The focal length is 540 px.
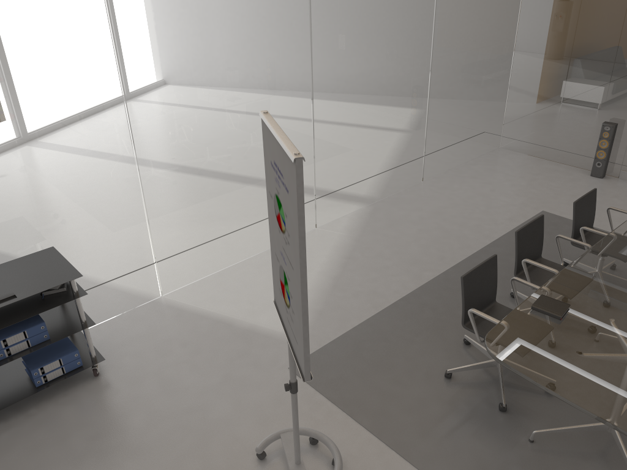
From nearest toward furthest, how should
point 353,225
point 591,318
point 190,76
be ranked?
point 591,318 < point 190,76 < point 353,225

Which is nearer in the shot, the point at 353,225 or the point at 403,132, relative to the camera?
the point at 353,225

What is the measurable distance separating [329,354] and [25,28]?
3.04 meters

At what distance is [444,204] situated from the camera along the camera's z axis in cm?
644

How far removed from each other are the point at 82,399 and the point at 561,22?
6.87 m

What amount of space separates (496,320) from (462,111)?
440cm

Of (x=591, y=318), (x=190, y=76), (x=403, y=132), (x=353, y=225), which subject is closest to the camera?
(x=591, y=318)

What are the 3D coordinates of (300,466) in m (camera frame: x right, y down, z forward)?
(-0.07, 1.34, 3.14)

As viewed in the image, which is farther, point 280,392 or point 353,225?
point 353,225

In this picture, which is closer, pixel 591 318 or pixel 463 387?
pixel 591 318

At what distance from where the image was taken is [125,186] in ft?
14.1

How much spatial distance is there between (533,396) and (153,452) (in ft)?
8.30

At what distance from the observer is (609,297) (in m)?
3.47

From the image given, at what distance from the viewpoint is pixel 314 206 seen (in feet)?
19.2

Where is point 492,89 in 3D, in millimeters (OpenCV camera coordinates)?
(2464, -2001, 7471)

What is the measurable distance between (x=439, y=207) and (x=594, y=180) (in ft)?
7.35

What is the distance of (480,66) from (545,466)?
5.34 meters

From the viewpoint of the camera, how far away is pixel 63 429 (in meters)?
3.56

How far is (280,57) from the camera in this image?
4879 millimetres

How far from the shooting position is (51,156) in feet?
12.6

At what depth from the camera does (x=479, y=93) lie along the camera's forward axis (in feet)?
23.9

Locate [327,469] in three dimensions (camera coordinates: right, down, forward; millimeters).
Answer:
(82, 1399, 3235)

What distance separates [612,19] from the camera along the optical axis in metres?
6.46
